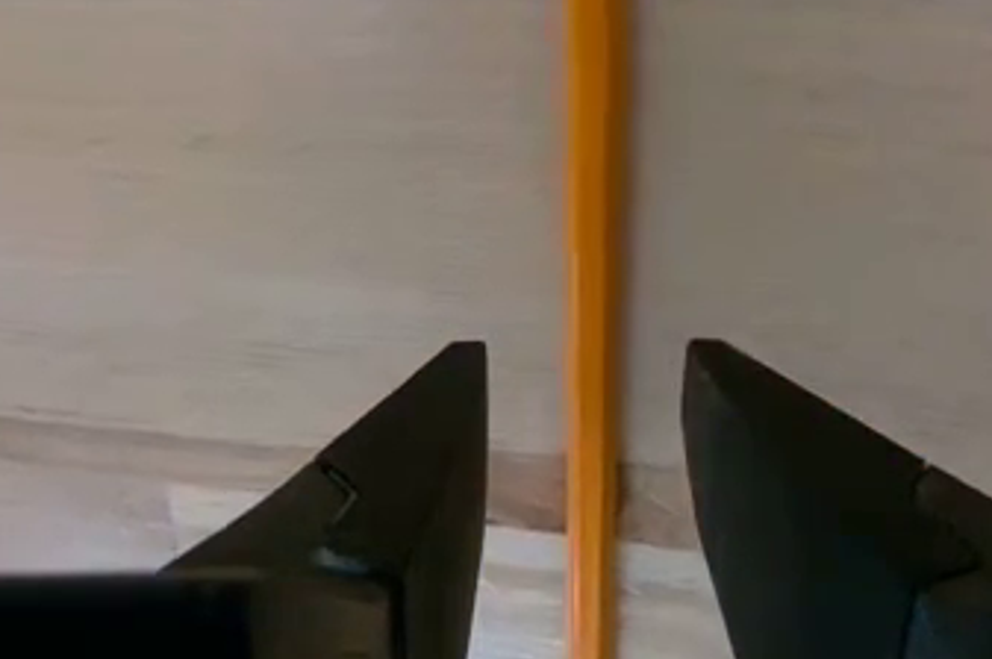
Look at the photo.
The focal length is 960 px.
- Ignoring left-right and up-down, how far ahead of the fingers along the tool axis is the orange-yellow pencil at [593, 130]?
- Around 0.031 m forward.
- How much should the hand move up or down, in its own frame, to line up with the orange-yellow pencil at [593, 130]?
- Move 0.023 m up.
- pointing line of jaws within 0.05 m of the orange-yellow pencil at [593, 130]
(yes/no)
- yes
